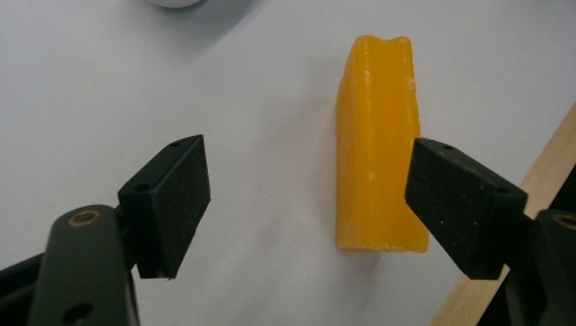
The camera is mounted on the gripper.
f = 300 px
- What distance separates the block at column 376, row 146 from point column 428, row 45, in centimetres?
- approx 14.6cm
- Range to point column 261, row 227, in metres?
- 0.189m, roughly.
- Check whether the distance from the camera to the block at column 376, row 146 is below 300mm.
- yes
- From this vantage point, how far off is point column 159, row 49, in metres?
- It's 0.225m away.
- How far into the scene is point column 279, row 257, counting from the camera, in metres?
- Close to 0.184m.
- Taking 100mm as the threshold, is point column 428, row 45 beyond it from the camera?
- yes
